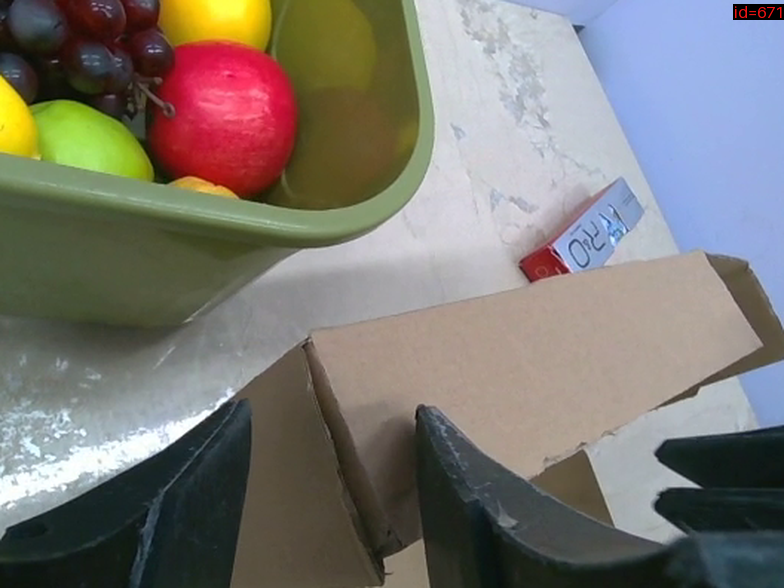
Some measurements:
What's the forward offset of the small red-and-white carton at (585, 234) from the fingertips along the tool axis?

about 32.3 cm

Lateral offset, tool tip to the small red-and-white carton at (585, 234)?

21.2 cm to the right

